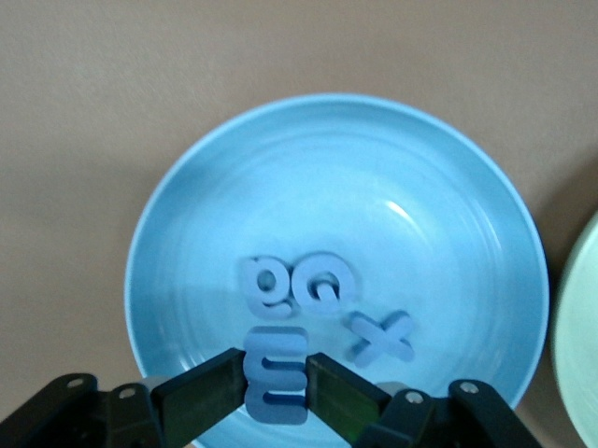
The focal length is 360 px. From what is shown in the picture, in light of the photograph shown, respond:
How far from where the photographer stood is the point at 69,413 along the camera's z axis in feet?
0.32

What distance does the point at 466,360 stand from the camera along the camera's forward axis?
0.18m

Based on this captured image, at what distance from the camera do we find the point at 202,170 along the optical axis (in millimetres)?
169

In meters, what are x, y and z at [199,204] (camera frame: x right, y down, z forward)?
(-0.050, -0.011, 0.178)

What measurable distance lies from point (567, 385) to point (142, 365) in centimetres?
20.6

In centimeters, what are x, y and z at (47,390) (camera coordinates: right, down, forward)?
(-7.1, 4.5, 10.0)

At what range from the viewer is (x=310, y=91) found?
18.2cm

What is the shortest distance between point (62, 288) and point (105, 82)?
0.12 metres

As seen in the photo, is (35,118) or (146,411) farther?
(35,118)

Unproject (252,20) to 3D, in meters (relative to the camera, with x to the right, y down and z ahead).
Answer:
(-0.024, -0.103, 0.178)

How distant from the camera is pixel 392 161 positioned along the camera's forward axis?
0.17m

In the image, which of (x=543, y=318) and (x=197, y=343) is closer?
(x=543, y=318)

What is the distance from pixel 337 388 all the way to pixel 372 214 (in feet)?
0.29

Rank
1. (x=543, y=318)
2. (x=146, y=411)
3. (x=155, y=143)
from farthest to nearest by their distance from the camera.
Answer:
1. (x=155, y=143)
2. (x=543, y=318)
3. (x=146, y=411)

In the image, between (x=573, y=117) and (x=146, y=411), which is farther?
(x=573, y=117)

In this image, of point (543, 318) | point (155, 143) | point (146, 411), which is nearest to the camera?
point (146, 411)

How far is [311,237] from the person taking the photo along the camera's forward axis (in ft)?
0.61

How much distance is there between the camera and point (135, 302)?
174 millimetres

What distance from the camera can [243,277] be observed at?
18.7 cm

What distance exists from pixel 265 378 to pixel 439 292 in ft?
0.33

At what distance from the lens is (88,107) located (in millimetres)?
189

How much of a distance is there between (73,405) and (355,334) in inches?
5.10

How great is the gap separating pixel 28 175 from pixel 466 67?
0.775 feet
